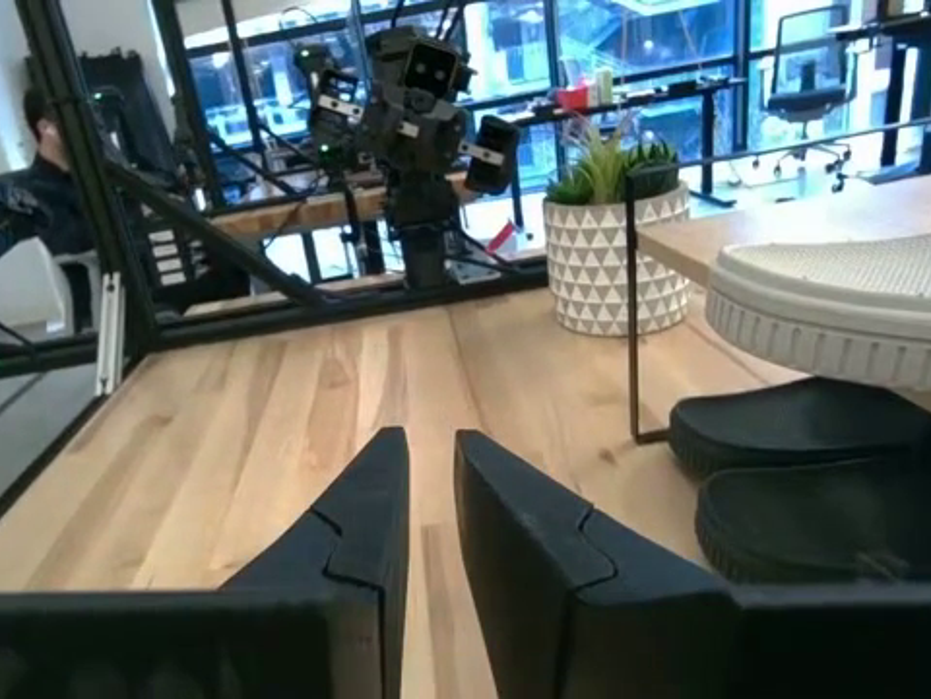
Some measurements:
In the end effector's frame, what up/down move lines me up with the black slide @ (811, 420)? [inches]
down: 4.4 in
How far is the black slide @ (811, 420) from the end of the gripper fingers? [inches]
roughly 13.8 in
